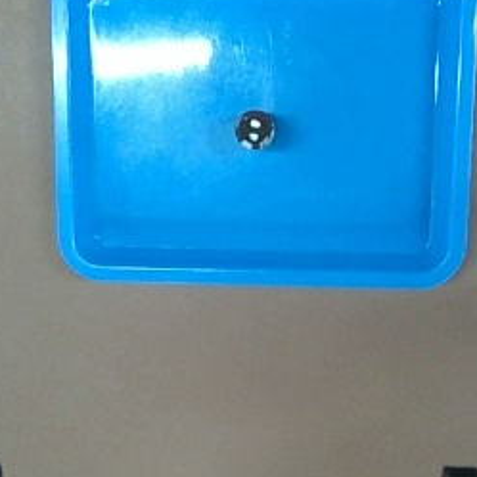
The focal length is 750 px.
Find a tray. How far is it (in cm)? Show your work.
Location: (75, 125)
Edge pixels: (56, 119), (474, 119)
Size in the image = 474 - 56 = 418 px
True size ≈ 33.4 cm
Depth = focal length × true size / size in the image = 750 × 33.4 / 418 = 59.9 cm
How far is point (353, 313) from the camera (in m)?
0.64
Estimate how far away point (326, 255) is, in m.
0.63
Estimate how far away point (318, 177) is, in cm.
62.3
